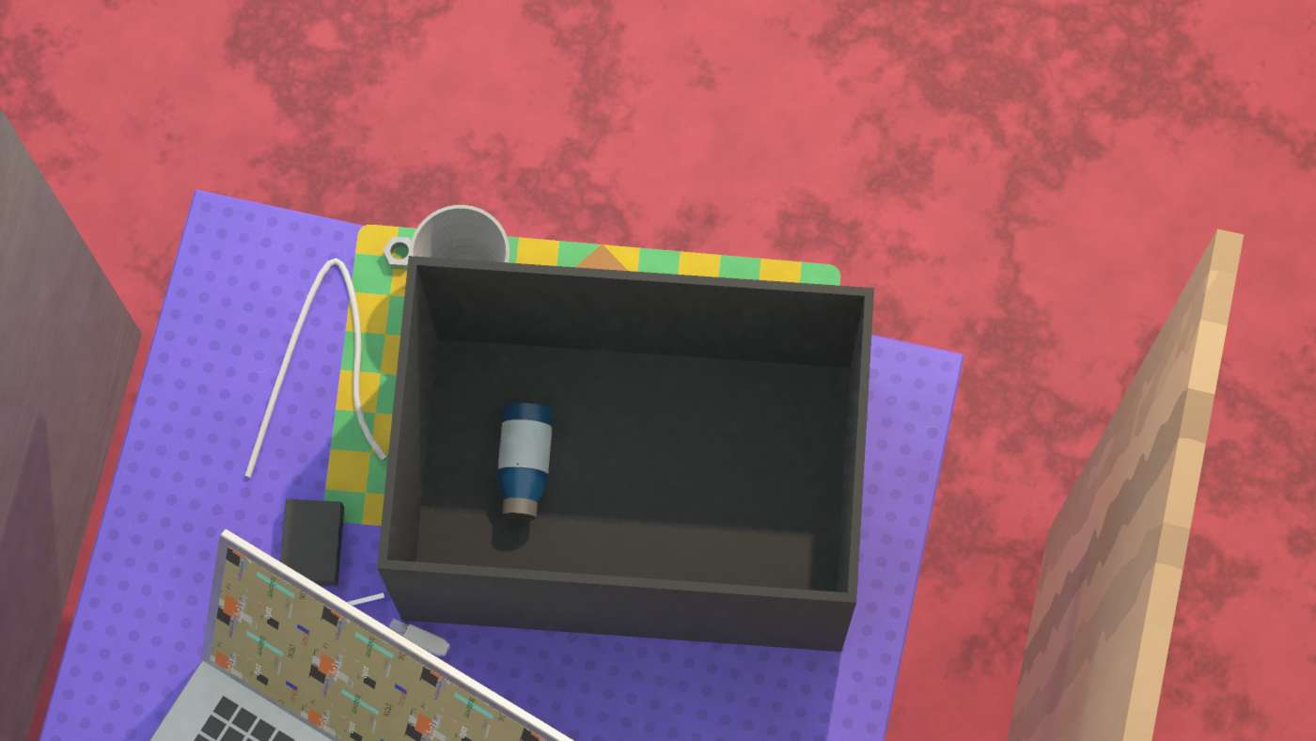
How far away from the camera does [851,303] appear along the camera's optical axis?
240.6 centimetres

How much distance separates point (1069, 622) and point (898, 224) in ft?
2.340

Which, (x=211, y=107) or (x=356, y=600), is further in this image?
(x=211, y=107)

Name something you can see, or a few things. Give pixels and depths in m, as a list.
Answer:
- plug (421,638): 2.520 m

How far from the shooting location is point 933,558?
3182 millimetres

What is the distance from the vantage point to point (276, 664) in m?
2.455

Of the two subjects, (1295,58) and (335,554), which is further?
(1295,58)

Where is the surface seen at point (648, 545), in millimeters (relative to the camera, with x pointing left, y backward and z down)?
(9, -2551, 152)

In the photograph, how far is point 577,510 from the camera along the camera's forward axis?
2560 mm

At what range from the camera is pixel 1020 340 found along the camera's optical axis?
324.7 centimetres

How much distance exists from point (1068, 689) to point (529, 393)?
0.538 m

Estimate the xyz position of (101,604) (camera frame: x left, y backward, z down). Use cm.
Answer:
(48.2, -254.4, 20.2)

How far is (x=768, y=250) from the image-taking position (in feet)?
10.752

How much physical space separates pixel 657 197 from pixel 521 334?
2.477 feet

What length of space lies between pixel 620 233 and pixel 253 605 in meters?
0.986

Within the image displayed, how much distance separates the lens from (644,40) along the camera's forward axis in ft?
10.976

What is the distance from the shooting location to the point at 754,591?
2319mm

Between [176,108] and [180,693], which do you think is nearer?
[180,693]
